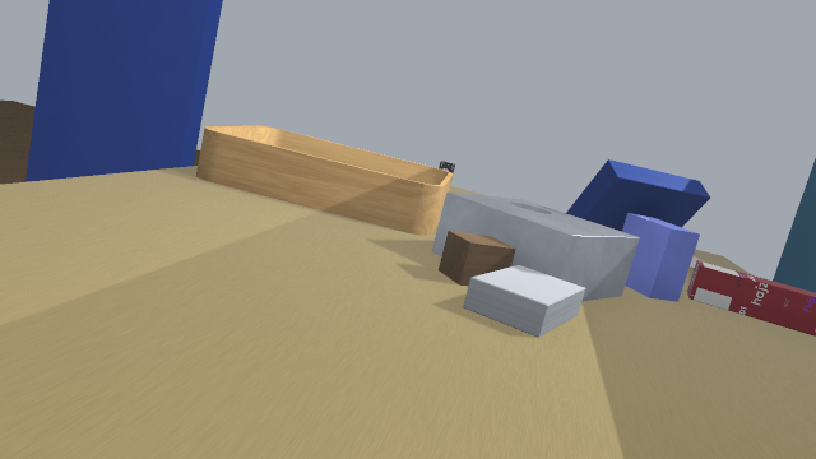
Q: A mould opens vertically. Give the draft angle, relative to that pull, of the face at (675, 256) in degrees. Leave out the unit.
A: 0
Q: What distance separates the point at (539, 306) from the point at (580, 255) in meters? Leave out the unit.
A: 0.146
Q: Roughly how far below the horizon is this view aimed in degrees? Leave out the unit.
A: 10
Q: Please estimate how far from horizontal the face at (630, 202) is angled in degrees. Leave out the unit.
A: 57
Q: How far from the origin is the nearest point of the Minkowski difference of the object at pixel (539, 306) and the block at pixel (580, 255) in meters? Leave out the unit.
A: 0.007
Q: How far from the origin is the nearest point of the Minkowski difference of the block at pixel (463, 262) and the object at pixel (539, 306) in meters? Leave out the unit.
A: 0.005
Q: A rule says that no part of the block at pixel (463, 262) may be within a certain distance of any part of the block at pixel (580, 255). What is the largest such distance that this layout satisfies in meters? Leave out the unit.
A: 0.005
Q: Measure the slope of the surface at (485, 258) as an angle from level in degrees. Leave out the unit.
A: 90
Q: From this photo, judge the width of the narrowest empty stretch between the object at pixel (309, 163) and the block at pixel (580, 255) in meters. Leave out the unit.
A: 0.065
